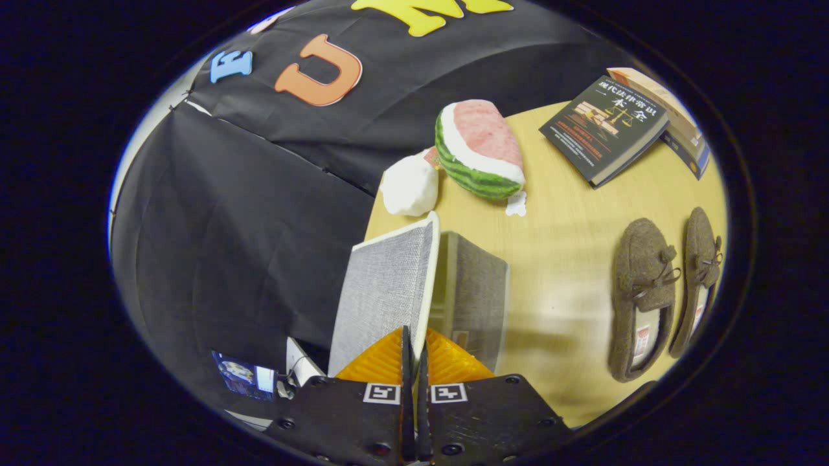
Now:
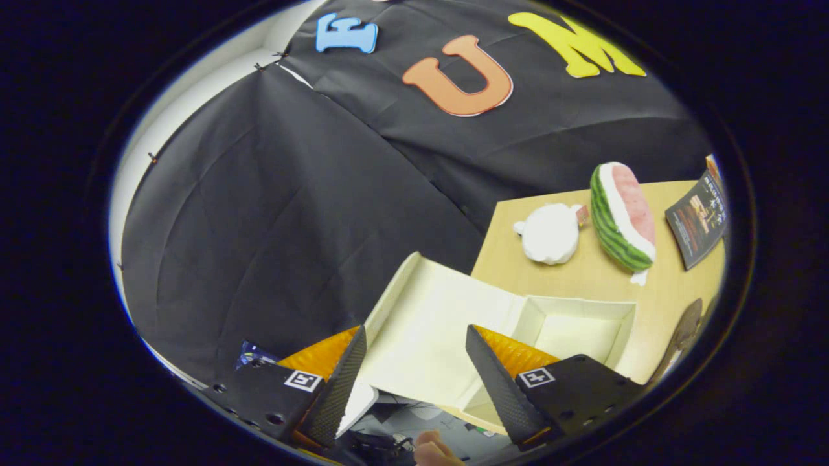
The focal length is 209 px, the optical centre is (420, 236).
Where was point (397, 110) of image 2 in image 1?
[278, 116]
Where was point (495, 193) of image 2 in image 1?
[382, 164]
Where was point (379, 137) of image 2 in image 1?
[269, 143]
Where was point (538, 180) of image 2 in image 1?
[417, 142]
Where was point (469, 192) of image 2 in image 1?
[363, 170]
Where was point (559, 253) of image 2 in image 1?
[411, 201]
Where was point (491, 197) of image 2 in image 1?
[380, 169]
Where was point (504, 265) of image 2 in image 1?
[388, 229]
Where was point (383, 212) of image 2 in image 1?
[287, 208]
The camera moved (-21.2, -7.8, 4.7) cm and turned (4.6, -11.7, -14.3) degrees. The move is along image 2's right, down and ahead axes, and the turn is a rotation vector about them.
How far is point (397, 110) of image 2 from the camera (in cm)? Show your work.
Match in image 1: (278, 116)
Lens distortion: too large to triangulate
Estimated depth ≈ 63.1 cm
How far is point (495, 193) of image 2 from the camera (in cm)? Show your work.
Match in image 1: (382, 164)
Lens distortion: too large to triangulate
Estimated depth ≈ 81.3 cm
